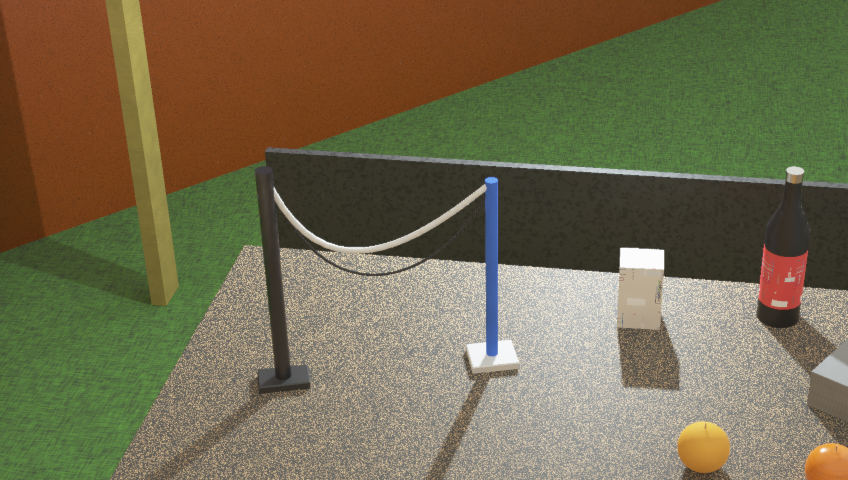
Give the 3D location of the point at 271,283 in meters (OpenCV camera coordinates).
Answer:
(-0.251, 0.072, 2.316)

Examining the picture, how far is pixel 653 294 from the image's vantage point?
2503 millimetres

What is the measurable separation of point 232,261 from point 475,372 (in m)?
2.118

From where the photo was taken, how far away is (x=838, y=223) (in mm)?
2805

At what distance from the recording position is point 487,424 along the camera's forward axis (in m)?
2.320

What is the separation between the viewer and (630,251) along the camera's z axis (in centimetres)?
252.9

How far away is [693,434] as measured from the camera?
217.2 centimetres

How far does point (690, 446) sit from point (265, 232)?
750 mm

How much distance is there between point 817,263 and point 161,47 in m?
2.482

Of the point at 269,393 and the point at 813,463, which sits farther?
the point at 269,393

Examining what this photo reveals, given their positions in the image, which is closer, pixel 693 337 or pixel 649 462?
pixel 649 462

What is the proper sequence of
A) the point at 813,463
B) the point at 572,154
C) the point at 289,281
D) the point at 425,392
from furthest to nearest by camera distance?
1. the point at 572,154
2. the point at 289,281
3. the point at 425,392
4. the point at 813,463

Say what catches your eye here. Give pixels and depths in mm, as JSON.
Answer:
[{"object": "box", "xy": [640, 288], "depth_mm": 2501}]

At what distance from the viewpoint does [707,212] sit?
284.7cm

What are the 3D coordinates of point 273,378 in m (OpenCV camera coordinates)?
(-0.259, 0.239, 2.421)

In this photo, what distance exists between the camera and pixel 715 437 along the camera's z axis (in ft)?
7.102

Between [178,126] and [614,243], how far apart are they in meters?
2.227

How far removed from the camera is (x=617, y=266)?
2952 mm
